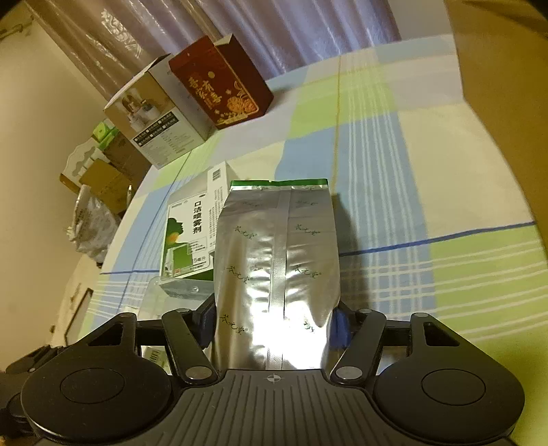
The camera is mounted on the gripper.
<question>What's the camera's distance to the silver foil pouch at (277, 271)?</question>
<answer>12.5 centimetres</answer>
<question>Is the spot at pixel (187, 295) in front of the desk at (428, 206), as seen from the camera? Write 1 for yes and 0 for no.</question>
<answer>0</answer>
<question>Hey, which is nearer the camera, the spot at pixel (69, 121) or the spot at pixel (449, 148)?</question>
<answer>The spot at pixel (449, 148)</answer>
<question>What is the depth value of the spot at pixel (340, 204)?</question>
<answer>21.5 centimetres</answer>
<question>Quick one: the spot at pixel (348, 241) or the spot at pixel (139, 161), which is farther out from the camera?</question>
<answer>The spot at pixel (139, 161)</answer>
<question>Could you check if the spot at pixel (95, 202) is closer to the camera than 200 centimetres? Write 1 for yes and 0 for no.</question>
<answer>1</answer>
